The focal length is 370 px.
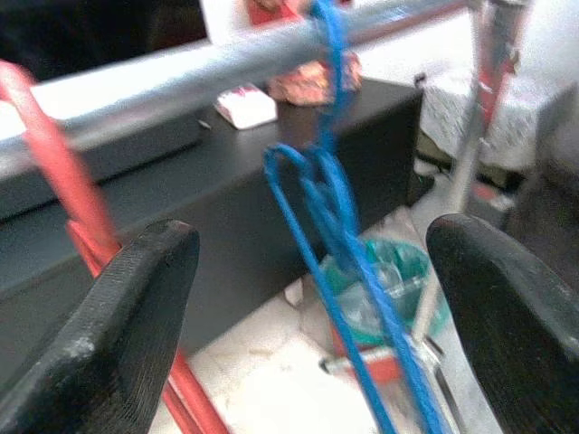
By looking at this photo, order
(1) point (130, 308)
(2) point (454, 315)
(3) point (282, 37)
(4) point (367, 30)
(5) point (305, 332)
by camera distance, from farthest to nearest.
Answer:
(5) point (305, 332)
(4) point (367, 30)
(3) point (282, 37)
(2) point (454, 315)
(1) point (130, 308)

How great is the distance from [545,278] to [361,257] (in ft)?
0.337

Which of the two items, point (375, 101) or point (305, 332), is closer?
point (375, 101)

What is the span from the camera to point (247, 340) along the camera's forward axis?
0.936m

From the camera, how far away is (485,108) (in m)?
0.341

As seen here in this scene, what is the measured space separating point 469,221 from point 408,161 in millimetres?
857

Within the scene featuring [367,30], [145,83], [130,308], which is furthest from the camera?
[367,30]

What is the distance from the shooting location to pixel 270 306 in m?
1.018

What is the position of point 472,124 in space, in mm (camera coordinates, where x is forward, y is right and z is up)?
(355, 171, 88)

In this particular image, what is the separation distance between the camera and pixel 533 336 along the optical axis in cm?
6.3

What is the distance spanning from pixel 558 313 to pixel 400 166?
86.4cm

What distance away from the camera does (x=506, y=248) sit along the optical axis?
0.253ft

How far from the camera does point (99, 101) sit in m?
0.112

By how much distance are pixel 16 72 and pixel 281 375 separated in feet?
2.837

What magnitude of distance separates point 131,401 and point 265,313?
3.164 feet

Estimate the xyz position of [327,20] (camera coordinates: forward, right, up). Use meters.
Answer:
(0.137, 0.012, 0.072)

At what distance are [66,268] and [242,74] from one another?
43.2cm

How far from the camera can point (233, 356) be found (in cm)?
90.4

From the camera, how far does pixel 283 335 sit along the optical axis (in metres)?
0.942

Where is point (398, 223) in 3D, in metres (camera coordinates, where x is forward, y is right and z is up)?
(1.252, 0.353, -0.027)

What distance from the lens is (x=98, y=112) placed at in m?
0.112

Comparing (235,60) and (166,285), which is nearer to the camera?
(166,285)

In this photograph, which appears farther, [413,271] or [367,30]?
[413,271]
